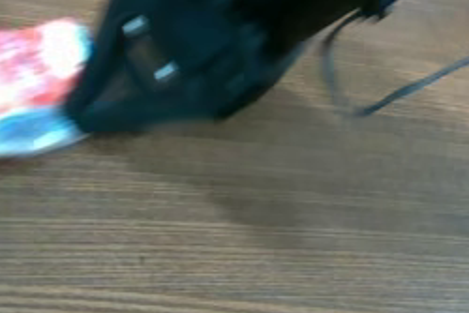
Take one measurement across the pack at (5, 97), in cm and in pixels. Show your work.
True span: about 5.8 cm
Endpoints: (1, 28), (9, 155)
Span in the image = sqrt((9 - 1)^2 + (155 - 28)^2) = 127 px
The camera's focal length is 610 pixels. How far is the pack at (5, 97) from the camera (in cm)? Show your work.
Distance = focal length * true span / span in the image = 610 * 5.8 / 127 = 27.9 cm
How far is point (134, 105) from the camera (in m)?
0.259
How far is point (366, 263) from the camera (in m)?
0.292
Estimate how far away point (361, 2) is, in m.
0.213
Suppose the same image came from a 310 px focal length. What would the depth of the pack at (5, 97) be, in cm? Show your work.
Distance = focal length * true span / span in the image = 310 * 5.8 / 127 = 14.2 cm
